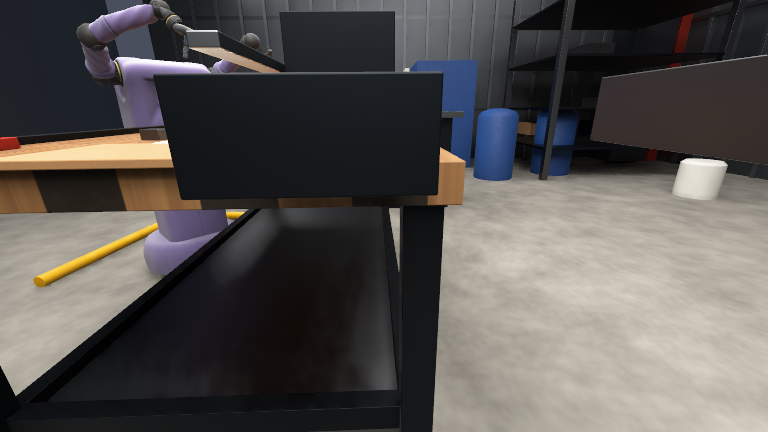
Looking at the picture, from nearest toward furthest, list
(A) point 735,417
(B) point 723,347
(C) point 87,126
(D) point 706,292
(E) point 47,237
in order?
(A) point 735,417
(B) point 723,347
(D) point 706,292
(E) point 47,237
(C) point 87,126

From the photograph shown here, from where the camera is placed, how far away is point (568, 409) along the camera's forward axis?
3.340 feet

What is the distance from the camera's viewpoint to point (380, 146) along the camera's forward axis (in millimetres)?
234

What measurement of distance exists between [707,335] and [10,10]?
8.084 metres

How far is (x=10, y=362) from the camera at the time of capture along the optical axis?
4.051 feet

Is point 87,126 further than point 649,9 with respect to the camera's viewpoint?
Yes

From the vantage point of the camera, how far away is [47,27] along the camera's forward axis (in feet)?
16.219

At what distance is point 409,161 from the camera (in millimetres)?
238

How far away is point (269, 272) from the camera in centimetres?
118.1

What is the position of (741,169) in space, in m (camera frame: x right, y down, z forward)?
(4.986, -0.649, 4.392)

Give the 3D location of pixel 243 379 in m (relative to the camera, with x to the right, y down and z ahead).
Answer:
(-0.318, 0.370, 0.712)

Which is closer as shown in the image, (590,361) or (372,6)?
(590,361)

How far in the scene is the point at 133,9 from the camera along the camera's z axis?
1.242m

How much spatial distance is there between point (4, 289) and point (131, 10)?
1.725 m

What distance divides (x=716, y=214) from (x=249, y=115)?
13.238 feet

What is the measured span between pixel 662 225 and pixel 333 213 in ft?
8.802

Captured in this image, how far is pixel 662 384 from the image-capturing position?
1.106m

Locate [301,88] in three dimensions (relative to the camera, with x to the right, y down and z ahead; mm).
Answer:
(-58, -89, 220)

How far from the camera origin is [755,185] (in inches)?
151.02

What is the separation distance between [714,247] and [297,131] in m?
3.053

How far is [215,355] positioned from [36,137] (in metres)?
0.639

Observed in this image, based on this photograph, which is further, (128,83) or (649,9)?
(649,9)

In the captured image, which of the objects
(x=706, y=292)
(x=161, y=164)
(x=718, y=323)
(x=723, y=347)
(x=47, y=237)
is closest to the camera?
(x=161, y=164)
